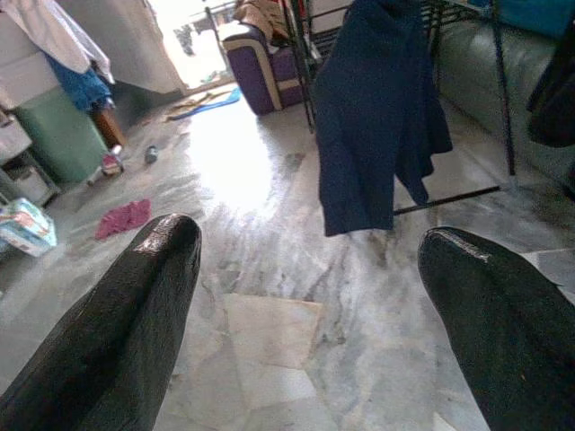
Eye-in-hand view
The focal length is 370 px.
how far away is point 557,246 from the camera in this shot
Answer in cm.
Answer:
That's 93.5 cm.
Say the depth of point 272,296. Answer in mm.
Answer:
I'd say 1074 mm.
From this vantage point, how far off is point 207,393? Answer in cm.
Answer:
About 89.0 cm from the camera.
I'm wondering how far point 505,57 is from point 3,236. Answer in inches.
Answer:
Straight line: 77.7 in.
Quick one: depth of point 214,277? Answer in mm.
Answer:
Close to 1204 mm.
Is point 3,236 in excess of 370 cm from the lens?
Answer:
no
